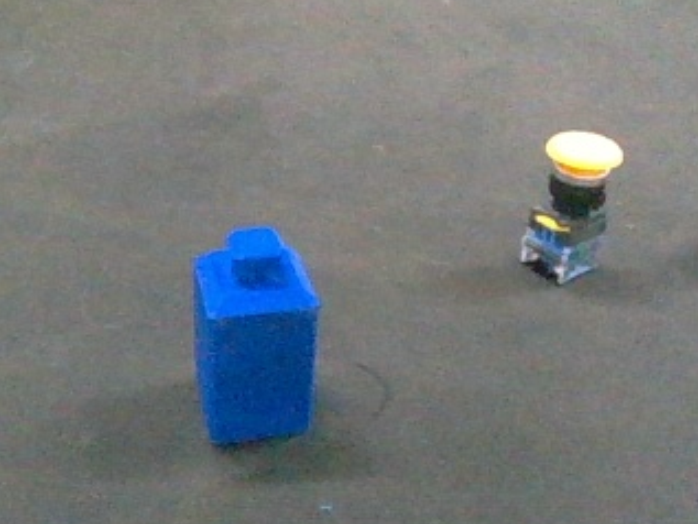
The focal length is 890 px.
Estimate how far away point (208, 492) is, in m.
0.370
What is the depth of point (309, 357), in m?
0.376
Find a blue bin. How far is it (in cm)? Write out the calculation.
Location: (256, 302)
Edge pixels: (256, 227), (261, 439)
Size in the image = √((261 − 256)² + (439 − 227)²) = 212 px
True size ≈ 9.4 cm
Depth = focal length × true size ÷ size in the image = 890 × 9.4 ÷ 212 = 39.5 cm
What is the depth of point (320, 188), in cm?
61.3
